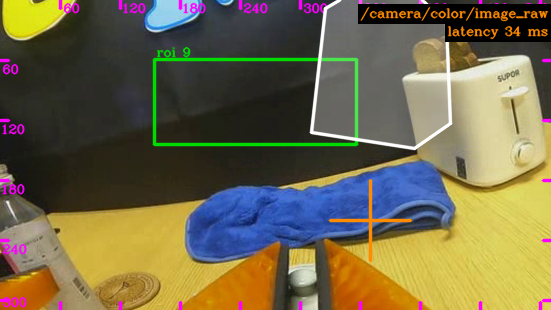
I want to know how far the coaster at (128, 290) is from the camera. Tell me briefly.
30.3 cm or so.
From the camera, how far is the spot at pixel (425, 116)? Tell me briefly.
45.2 cm or so.
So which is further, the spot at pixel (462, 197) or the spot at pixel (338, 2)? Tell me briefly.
Looks like the spot at pixel (338, 2).
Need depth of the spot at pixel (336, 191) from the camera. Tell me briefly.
Roughly 42.9 cm from the viewpoint.
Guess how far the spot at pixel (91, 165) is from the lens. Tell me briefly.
It's about 64.8 cm away.
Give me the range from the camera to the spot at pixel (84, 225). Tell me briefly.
About 59.7 cm.
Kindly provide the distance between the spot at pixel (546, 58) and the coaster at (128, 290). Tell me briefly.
Close to 79.4 cm.
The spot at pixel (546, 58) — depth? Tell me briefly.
48.2 cm or so.
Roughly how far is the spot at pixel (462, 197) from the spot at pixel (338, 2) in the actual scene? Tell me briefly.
Looks like 41.6 cm.
